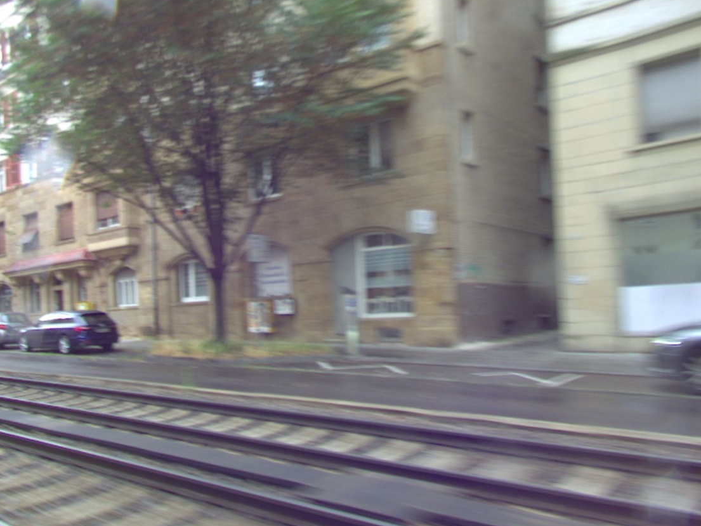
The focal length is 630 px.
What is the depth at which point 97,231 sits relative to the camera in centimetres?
2635

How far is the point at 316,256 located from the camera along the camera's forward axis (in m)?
19.9

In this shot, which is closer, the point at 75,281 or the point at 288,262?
the point at 288,262

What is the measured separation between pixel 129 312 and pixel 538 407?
20.4 m

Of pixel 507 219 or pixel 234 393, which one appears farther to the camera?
pixel 507 219

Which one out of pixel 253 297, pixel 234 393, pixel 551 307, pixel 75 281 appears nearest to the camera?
pixel 234 393

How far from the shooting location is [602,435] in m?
14.7

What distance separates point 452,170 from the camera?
1796 centimetres

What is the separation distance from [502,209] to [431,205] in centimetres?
393

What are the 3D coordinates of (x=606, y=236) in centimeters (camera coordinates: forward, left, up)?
(1507, -575, 55)

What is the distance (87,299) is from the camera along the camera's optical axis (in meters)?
27.3

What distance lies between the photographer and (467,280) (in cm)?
1819

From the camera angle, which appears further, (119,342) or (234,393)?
(119,342)

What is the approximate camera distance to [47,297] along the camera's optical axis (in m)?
29.6

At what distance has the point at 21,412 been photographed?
936 centimetres

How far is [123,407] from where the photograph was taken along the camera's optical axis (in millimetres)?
10095

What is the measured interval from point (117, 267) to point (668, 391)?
2153cm

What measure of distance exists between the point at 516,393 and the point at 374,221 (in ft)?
29.5

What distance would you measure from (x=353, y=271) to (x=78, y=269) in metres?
14.2

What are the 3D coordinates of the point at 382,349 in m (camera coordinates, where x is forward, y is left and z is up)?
(17.93, -0.87, -2.38)

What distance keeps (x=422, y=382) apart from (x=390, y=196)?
7.40 m

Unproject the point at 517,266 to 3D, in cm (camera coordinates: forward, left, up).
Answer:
(2137, -541, -15)

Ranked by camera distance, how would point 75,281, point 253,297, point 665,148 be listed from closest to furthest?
1. point 665,148
2. point 253,297
3. point 75,281
